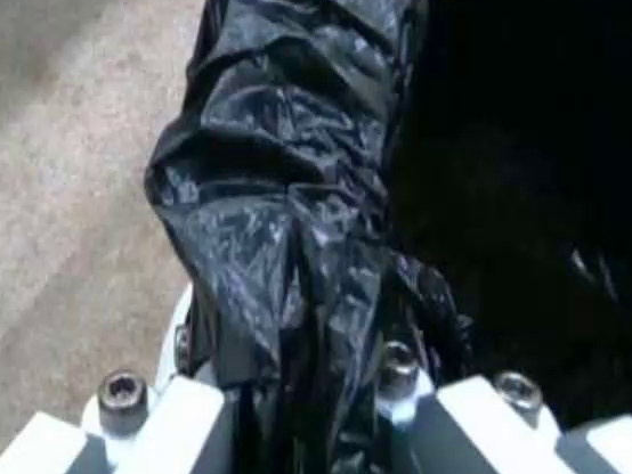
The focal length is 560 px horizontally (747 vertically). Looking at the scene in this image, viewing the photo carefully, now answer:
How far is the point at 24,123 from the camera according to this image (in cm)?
52.8

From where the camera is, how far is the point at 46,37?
0.60 meters

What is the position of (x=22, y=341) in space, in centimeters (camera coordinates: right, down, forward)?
(-23.6, 6.3, 41.8)

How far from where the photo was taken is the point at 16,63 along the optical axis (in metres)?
0.56

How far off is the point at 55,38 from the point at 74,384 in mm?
337

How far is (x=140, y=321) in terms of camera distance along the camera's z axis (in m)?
0.46

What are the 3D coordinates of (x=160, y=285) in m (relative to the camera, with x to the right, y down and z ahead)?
(-0.140, 0.032, 0.486)

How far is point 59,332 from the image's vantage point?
43.2 centimetres

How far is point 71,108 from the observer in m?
0.56

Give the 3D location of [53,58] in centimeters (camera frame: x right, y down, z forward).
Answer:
(-29.3, -15.0, 58.3)

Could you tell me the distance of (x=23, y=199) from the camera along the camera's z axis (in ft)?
1.58

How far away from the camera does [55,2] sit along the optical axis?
0.63 m

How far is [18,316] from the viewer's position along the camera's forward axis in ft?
1.40
